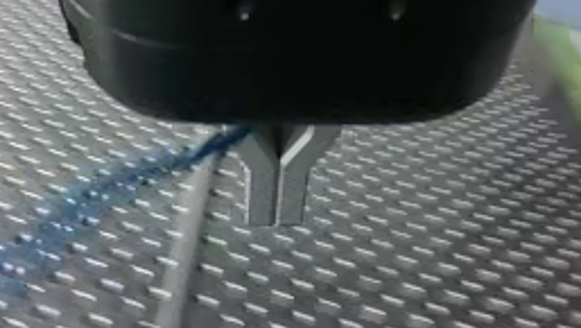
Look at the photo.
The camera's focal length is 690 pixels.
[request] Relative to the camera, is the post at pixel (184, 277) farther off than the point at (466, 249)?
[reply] No
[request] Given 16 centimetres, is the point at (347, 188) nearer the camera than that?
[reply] No
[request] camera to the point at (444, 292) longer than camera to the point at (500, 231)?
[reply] No
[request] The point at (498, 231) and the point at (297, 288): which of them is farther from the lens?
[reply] The point at (498, 231)
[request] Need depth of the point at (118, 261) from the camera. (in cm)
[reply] About 29.1 centimetres
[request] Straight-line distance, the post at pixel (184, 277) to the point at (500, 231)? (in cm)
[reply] About 20.4 centimetres
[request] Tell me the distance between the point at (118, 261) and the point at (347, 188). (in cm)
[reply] About 13.7 centimetres
